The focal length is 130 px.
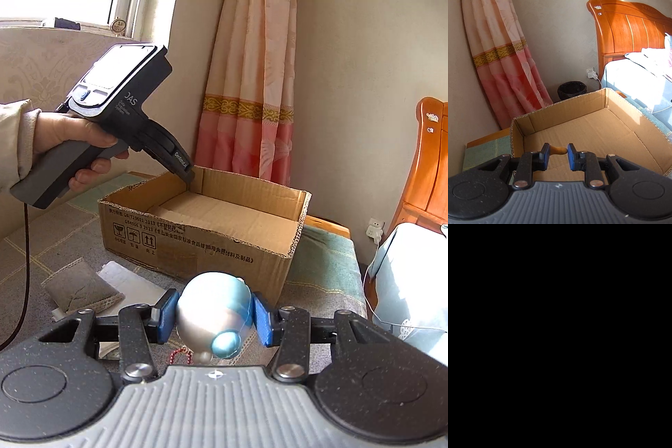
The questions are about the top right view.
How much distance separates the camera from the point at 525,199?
46mm

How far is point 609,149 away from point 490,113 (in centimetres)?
65.6

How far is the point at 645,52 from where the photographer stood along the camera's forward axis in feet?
2.58

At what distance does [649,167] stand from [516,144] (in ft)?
0.86

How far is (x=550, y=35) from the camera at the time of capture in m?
0.92

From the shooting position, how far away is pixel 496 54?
0.55m

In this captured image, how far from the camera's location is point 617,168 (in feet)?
0.22

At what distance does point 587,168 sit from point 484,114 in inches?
24.83

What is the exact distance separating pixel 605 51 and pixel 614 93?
82.7 centimetres

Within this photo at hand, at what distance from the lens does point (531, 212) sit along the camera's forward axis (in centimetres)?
3.9

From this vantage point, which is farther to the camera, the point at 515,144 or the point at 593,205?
the point at 515,144

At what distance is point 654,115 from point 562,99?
28.62 inches

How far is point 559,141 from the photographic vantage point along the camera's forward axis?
0.28 meters

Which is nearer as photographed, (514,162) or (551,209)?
(551,209)

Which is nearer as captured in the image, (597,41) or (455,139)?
(455,139)

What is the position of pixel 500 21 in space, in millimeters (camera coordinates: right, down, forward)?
(-296, -458, 478)

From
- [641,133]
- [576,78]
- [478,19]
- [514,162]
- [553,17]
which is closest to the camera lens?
[514,162]

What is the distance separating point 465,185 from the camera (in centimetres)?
4.5

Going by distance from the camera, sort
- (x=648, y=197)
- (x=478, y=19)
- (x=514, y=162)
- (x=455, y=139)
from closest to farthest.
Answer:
(x=648, y=197) < (x=514, y=162) < (x=455, y=139) < (x=478, y=19)

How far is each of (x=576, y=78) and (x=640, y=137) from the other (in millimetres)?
1049

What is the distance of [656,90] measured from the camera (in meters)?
0.59

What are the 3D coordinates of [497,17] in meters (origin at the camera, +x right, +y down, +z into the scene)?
(-0.312, -0.473, 0.455)

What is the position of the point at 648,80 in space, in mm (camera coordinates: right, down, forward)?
(578, -207, 676)
